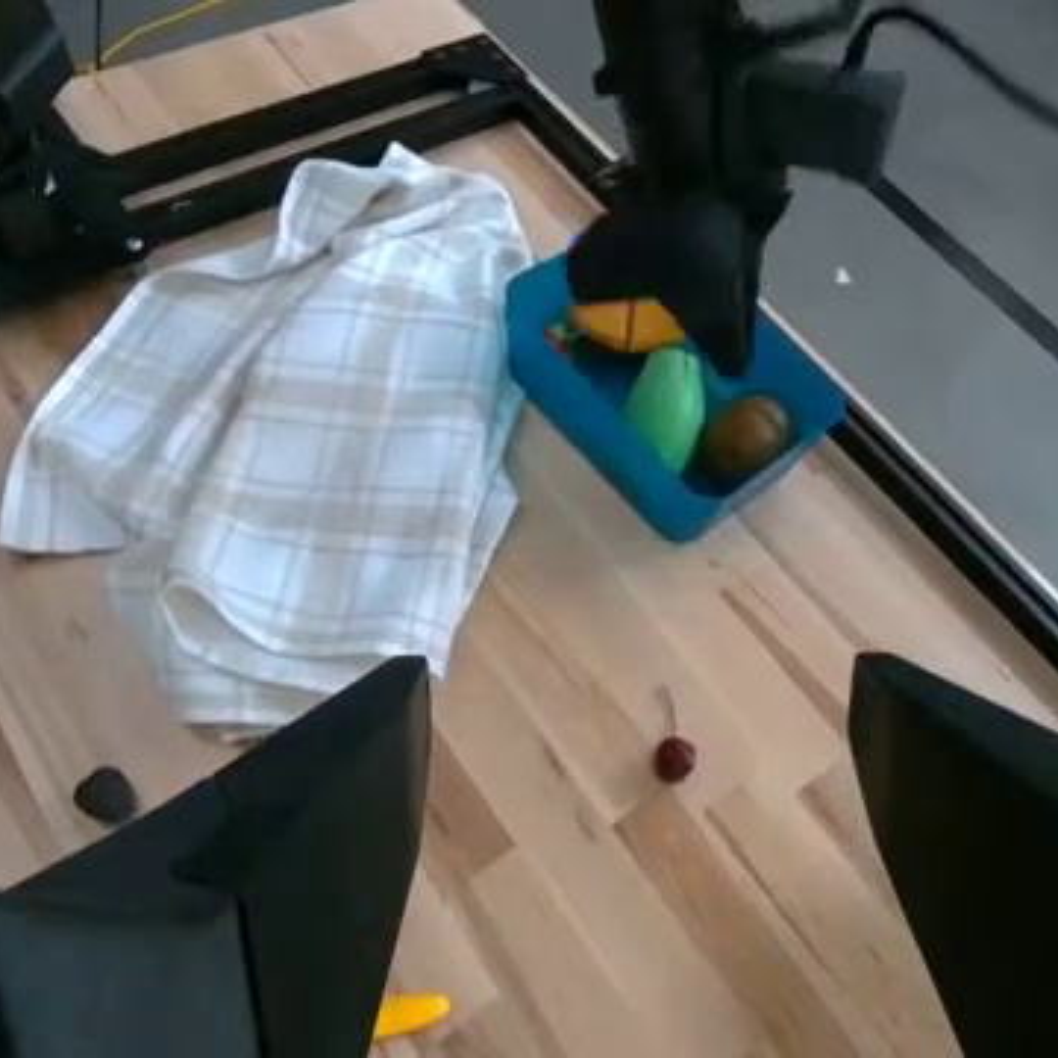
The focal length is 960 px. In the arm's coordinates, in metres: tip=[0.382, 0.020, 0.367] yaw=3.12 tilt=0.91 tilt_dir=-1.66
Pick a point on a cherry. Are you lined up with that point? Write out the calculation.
Cherry: at (677, 756)
Where the gripper would land if lowered straight down: (508, 1004)
Error right in the picture: about 0.082 m
Error up in the picture: about 0.113 m
Picture right, in the arm's axes = (cos(yaw), sin(yaw)) = (cos(3.12), sin(3.12)) = (-1.000, 0.022)
Picture up, in the arm's axes = (-sin(yaw), cos(yaw)) = (-0.022, -1.000)
Move = error right * picture right + error up * picture up = 0.082 * (-1.000, 0.022) + 0.113 * (-0.022, -1.000) = (-0.084, -0.111) m
Target = tip + move = (0.382, 0.020) + (-0.084, -0.111) = (0.298, -0.091) m
Length of the move = sqrt((-0.084)^2 + (-0.111)^2) = 0.139 m
Lined up (within 0.02 m)? 0.139 >= 0.02, so no
